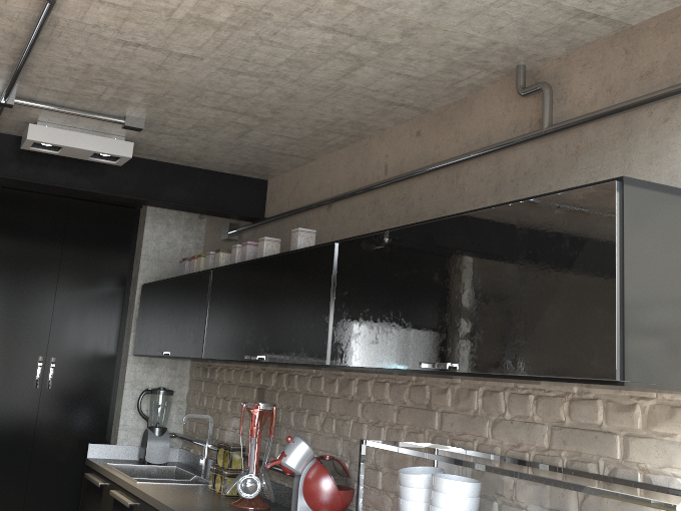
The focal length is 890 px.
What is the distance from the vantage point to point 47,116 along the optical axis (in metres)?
3.76

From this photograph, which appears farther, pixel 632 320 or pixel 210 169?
pixel 210 169

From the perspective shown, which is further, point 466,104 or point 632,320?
point 466,104

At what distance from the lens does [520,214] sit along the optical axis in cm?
213

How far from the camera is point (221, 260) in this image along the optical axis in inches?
169

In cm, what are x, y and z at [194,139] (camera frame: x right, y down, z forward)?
(-66, -52, 397)

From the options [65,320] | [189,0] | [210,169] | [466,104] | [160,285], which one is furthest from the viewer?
[65,320]

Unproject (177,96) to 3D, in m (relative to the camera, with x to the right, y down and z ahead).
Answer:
(-0.63, -0.61, 3.34)

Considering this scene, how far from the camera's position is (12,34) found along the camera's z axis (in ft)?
9.15

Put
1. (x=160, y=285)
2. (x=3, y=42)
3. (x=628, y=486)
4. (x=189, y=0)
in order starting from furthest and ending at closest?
1. (x=160, y=285)
2. (x=3, y=42)
3. (x=189, y=0)
4. (x=628, y=486)

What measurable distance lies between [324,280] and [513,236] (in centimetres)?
102

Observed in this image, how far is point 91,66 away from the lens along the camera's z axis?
3.05 m

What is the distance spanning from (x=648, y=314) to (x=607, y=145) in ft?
2.43

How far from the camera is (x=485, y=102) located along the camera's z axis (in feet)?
9.81

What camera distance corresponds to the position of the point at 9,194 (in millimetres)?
5199

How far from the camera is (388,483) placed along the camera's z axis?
10.7 ft

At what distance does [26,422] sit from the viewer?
516cm

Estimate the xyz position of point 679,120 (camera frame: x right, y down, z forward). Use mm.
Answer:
(843, -337, 2228)

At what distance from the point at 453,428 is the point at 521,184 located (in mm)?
815

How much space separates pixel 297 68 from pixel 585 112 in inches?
37.5

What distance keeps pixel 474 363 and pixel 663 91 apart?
32.3 inches

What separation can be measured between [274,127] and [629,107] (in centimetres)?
171

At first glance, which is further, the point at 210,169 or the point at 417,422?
the point at 210,169
